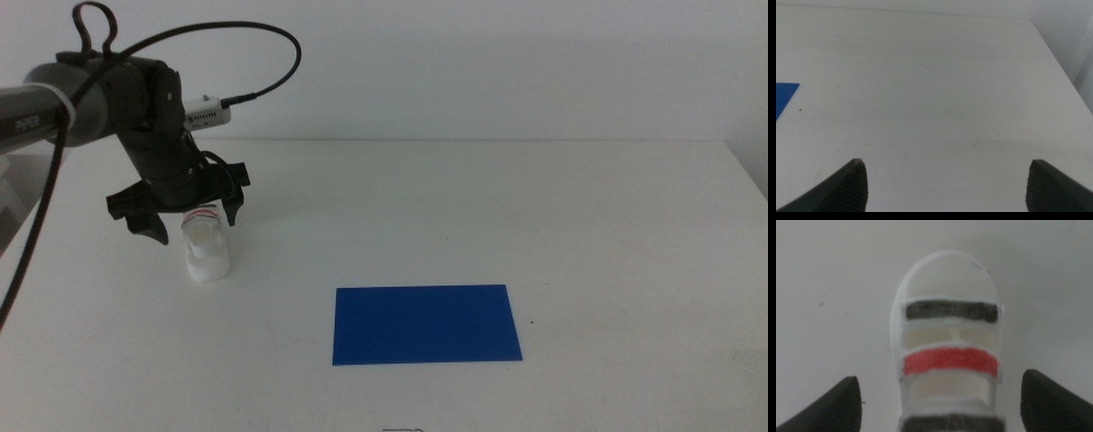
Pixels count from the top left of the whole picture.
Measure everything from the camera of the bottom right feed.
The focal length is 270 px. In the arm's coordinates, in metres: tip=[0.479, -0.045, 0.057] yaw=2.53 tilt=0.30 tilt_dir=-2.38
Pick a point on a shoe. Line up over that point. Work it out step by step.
Shoe: pixel (949, 361)
Going straight down, the gripper lands at: (946, 391)
Error right in the image ≈ 0.001 m
Error up in the image ≈ 0.016 m
Image right, in the arm's axes = (cos(yaw), sin(yaw)) = (cos(2.53), sin(2.53)) = (-0.819, 0.574)
Image up, in the arm's axes = (-sin(yaw), cos(yaw)) = (-0.574, -0.819)
Move = error right × image right + error up × image up = 0.001 × (-0.819, 0.574) + 0.016 × (-0.574, -0.819) = (-0.010, -0.013) m
Target = tip + move = (0.479, -0.045) + (-0.010, -0.013) = (0.469, -0.058) m
Length of the move = √((-0.010)² + (-0.013)²) = 0.016 m
Already lined up (within 0.02 m)? 0.016 < 0.02, so yes
